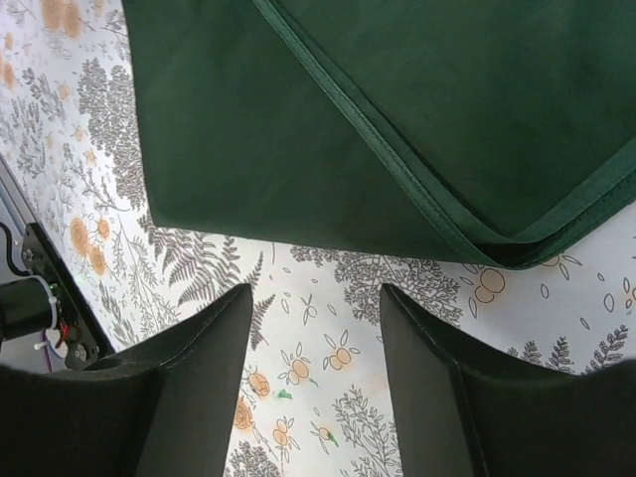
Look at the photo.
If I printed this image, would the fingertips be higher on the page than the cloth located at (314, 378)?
Yes.
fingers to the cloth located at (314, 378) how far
11.3 centimeters away.
